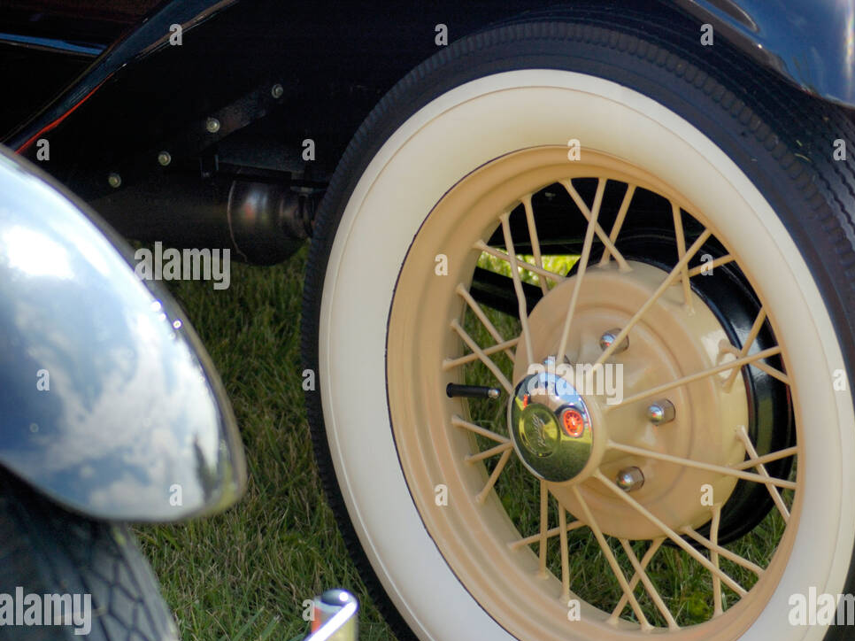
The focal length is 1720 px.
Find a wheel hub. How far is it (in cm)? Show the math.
Position in the image: (616, 425)
Endpoints: (593, 268), (662, 536)
Size in the image = sqrt((662 - 593)**2 + (536 - 268)**2) = 277 px
Physical size ~ 26.0 cm
Distance = focal length * physical size / size in the image = 1720 * 26.0 / 277 = 161.4 cm
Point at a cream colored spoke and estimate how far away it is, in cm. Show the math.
Position in the image: (581, 266)
Endpoints: (560, 360), (604, 179)
Size in the image = sqrt((604 - 560)**2 + (360 - 179)**2) = 186 px
Physical size ~ 17.8 cm
Distance = focal length * physical size / size in the image = 1720 * 17.8 / 186 = 164.6 cm
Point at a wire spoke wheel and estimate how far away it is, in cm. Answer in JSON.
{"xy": [635, 392], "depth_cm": 161.1}
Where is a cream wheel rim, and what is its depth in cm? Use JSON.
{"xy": [609, 427], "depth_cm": 160.2}
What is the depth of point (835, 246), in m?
1.399
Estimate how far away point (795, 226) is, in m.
1.415
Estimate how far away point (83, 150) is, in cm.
177.3
